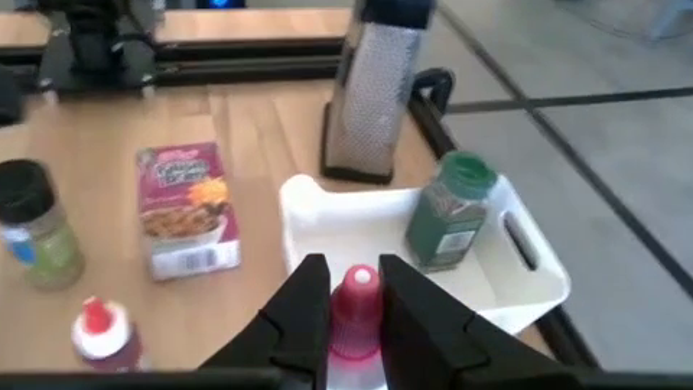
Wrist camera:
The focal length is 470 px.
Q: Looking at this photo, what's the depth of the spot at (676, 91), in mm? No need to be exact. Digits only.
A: 2541
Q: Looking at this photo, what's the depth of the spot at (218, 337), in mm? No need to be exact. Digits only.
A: 357
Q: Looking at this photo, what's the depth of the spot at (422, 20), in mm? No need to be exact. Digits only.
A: 377
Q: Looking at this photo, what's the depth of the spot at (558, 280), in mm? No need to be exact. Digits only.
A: 351
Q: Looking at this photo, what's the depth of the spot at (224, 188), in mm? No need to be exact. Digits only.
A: 406
